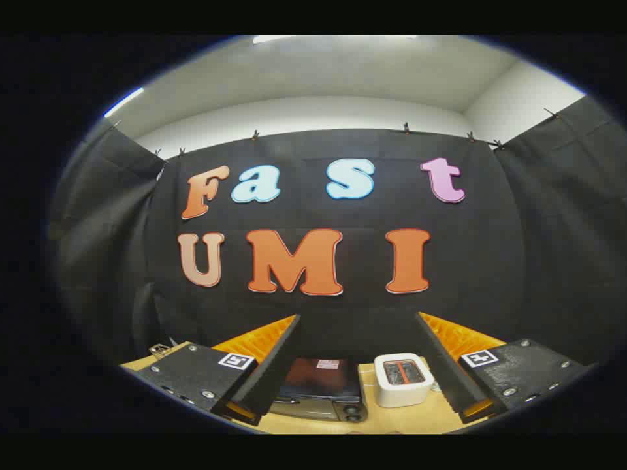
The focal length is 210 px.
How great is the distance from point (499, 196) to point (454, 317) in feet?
2.385

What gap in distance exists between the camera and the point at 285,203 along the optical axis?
888 mm

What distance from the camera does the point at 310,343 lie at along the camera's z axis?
74.7 cm

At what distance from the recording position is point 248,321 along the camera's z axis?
812 mm

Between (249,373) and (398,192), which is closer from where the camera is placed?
(249,373)

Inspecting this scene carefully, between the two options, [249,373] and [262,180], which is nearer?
[249,373]

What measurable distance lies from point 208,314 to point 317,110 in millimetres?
2248

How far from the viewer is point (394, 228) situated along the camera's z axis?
0.789 metres

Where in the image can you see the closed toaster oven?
(322,390)

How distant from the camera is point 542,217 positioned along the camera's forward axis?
22.45 inches

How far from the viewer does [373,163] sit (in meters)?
0.867

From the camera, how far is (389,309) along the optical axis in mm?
727

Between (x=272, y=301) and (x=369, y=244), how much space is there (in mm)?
466

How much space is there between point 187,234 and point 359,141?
3.231 feet

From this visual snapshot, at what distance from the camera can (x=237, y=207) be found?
93.0 cm

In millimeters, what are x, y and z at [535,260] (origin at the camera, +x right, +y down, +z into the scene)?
(1024, 130, 589)

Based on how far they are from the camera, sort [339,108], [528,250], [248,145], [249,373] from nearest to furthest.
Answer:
[249,373] < [528,250] < [248,145] < [339,108]

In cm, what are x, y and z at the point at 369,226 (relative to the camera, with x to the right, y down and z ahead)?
(21.4, -3.7, 80.6)

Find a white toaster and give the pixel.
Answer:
(401, 379)

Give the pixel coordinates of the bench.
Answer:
(386, 421)
